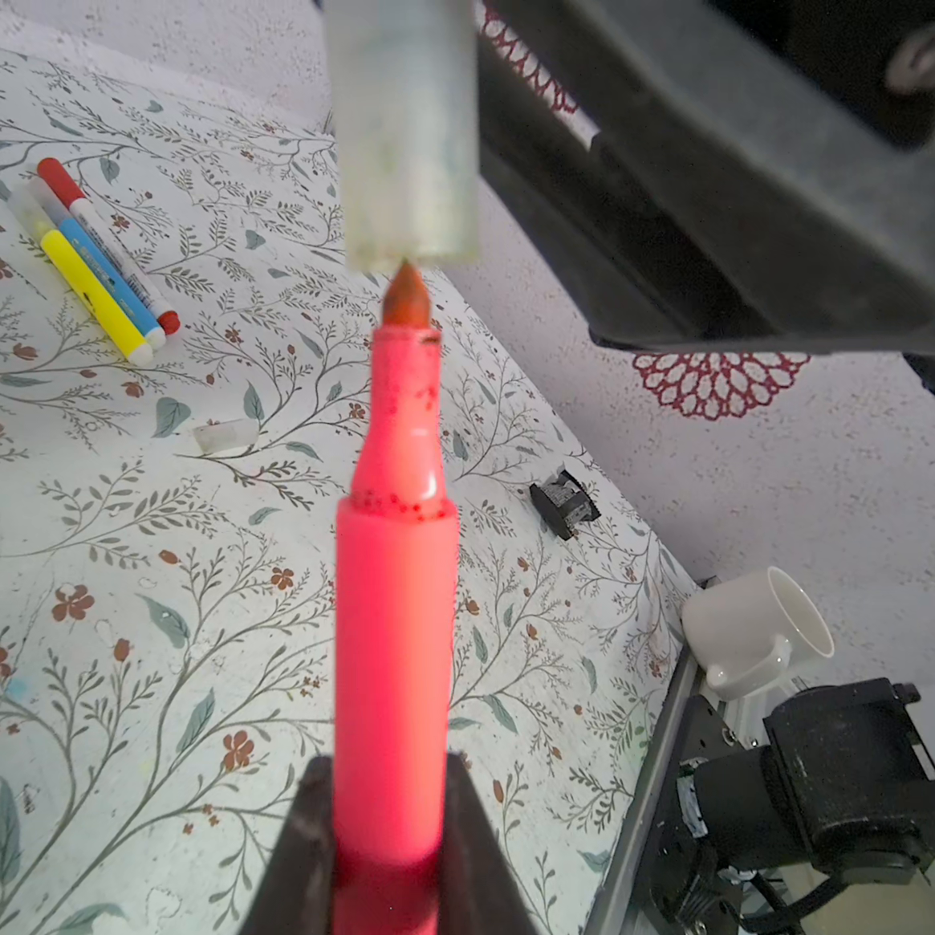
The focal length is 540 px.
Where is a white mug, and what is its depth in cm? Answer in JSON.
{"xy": [753, 624], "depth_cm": 46.4}
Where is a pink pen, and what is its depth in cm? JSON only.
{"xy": [400, 530], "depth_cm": 6.2}
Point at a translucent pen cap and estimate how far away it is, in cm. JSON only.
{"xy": [400, 212], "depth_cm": 5.8}
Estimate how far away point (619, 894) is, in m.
0.319
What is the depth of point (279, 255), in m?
0.490
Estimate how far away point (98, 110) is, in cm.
46.0
